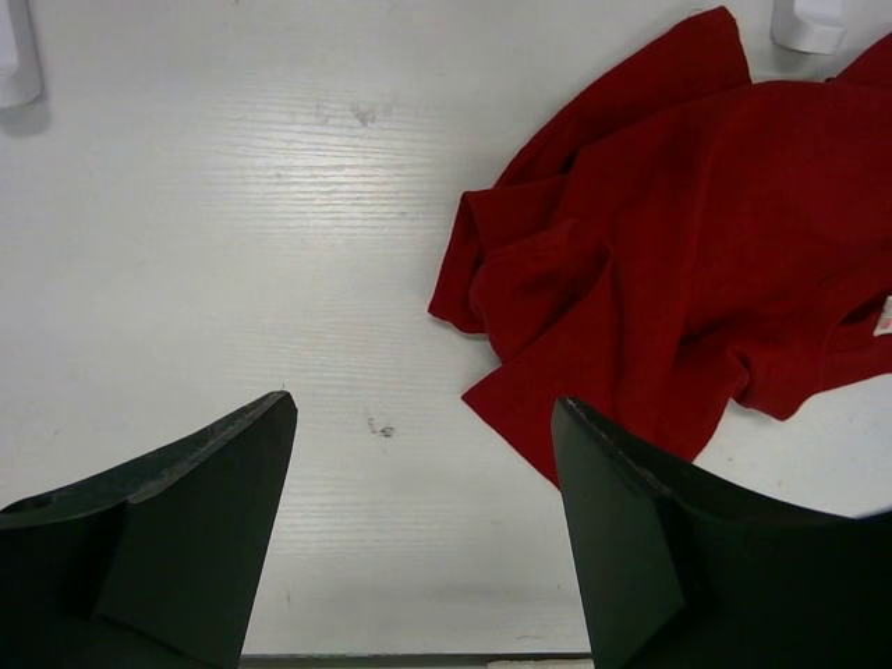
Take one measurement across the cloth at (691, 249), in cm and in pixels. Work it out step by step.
True size ~ 21.4 cm
Edge pixels: (613, 70), (762, 410)
Apparent size = sqrt((762 - 613)**2 + (410 - 70)**2) = 371 px
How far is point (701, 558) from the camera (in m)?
0.064
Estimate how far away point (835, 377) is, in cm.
32.8
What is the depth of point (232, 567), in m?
0.108
